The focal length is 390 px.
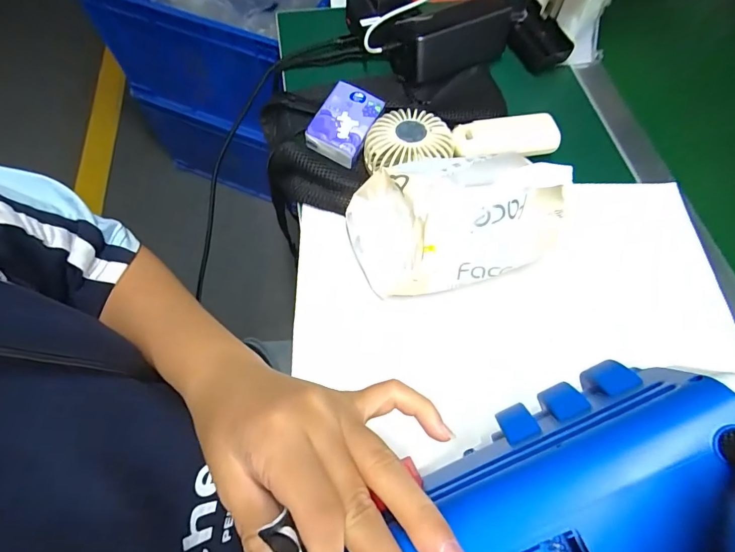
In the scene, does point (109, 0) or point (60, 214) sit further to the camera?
point (109, 0)

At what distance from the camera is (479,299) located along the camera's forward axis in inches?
14.53

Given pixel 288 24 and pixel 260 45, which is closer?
pixel 288 24

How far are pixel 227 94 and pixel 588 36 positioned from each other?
797 mm

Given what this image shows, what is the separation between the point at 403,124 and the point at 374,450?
315 millimetres

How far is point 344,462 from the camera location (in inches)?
6.20

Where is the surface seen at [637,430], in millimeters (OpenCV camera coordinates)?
(97, 56, 141)

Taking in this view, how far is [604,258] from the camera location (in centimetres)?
38.6

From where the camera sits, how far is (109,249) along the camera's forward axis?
285 millimetres

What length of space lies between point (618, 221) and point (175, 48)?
3.156ft

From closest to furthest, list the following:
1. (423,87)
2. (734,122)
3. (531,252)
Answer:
(531,252) → (423,87) → (734,122)

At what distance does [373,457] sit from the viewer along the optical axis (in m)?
0.158

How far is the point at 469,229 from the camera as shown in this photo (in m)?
0.275

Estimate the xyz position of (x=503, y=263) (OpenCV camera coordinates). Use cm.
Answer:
(10.8, -1.0, 31.1)

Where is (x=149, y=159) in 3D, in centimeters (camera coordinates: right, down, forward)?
(-73.8, -39.2, 132.8)

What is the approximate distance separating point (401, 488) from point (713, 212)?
1.287m

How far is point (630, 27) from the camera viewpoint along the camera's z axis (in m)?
0.805

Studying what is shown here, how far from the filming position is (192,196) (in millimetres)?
1389

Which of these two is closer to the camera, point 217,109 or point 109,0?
point 109,0

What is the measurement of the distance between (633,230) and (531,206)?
172 mm

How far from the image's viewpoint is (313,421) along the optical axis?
6.37 inches

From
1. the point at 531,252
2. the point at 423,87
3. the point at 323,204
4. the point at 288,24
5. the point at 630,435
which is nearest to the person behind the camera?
the point at 630,435

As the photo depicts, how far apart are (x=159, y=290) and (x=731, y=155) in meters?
1.275
